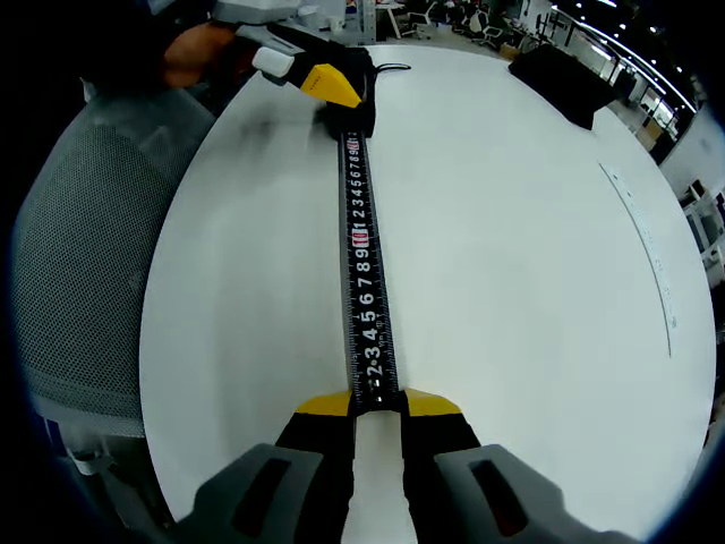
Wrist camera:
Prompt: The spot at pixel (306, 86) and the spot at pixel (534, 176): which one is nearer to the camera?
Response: the spot at pixel (306, 86)

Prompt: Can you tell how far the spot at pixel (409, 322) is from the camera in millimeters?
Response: 141 mm

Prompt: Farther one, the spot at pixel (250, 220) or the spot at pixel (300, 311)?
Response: the spot at pixel (250, 220)

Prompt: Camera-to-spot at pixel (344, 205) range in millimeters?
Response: 153 mm

